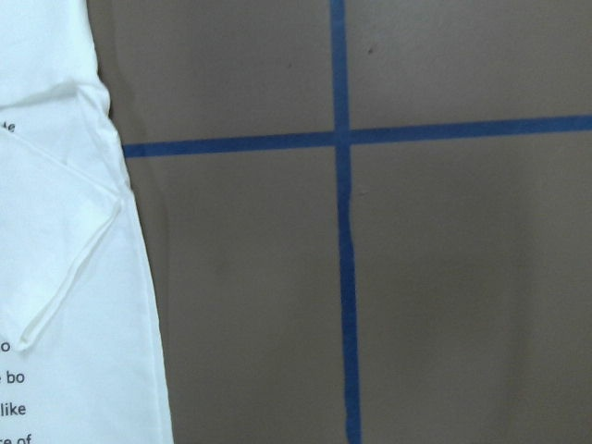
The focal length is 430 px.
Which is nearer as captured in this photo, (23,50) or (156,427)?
(156,427)

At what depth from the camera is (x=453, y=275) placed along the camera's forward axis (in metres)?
0.265

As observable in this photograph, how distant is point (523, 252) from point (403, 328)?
8.6 cm

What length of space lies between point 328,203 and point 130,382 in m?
0.178

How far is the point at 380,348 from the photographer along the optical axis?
0.883ft

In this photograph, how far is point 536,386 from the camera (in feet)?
0.843

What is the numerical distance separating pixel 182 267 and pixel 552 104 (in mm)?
256

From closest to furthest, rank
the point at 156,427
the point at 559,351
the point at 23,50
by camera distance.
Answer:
the point at 559,351 < the point at 156,427 < the point at 23,50

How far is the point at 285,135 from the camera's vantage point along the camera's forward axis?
28.2 cm

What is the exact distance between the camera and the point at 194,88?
0.291 metres

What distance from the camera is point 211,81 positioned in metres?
0.289

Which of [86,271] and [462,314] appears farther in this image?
[86,271]

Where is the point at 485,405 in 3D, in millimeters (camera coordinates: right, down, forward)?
(114, 113, 260)

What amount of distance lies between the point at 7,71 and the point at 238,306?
236 millimetres

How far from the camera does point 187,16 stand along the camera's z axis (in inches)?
11.56

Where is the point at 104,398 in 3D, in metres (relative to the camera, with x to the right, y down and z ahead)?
(-0.129, 0.120, 0.288)

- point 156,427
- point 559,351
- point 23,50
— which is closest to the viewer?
point 559,351

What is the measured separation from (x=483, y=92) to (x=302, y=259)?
0.155m

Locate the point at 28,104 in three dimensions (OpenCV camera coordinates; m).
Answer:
(-0.190, -0.082, 0.302)

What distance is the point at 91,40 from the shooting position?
0.295 m

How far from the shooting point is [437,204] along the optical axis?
26.8cm

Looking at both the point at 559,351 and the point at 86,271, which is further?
the point at 86,271

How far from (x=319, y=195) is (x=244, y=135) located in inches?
2.54
